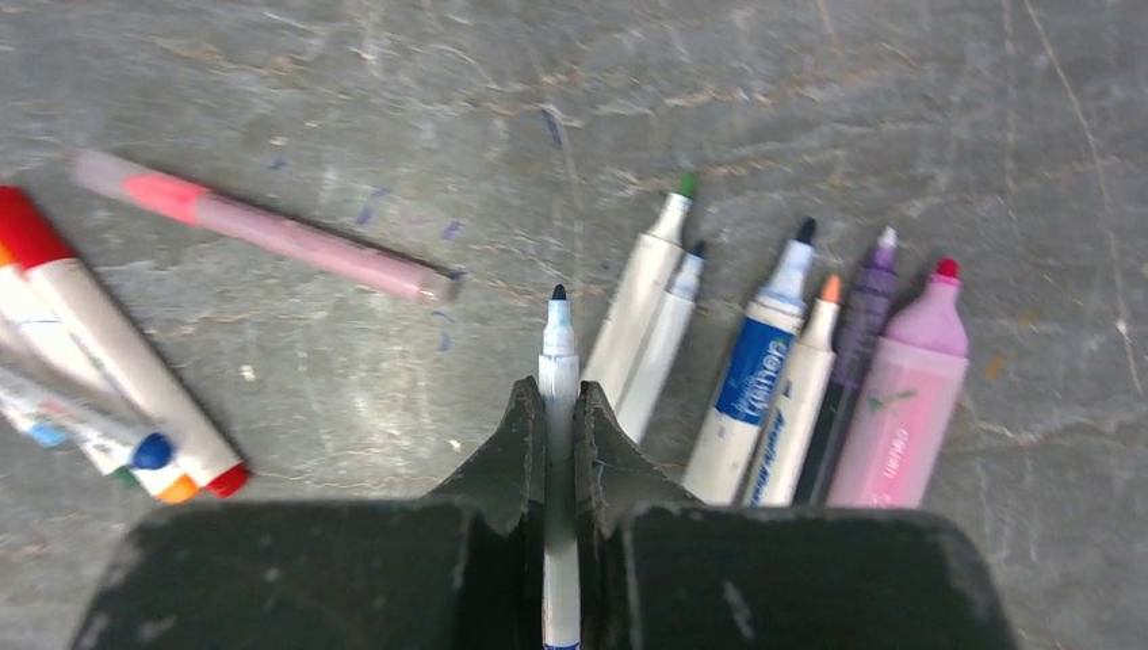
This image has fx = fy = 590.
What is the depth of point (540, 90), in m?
0.170
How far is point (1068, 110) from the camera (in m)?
0.156
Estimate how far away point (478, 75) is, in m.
0.171
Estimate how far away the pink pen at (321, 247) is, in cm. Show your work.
Real span ≈ 13.1 cm
Edge pixels: (72, 161), (456, 294)
Span in pixels = sqrt((456 - 72)^2 + (294 - 161)^2) = 406 px
Depth = focal length * real span / span in pixels = 590 * 13.1 / 406 = 19.0 cm
